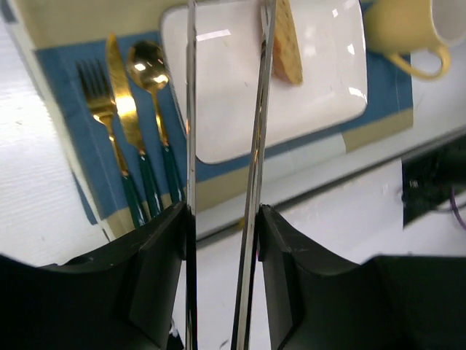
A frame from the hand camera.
Query: Range to the bread at (287,57)? No need to be exact.
Result: 29 centimetres
Query: Side offset from my fingertips to the bread at (287,57)? No need to be exact.
Result: right by 6 centimetres
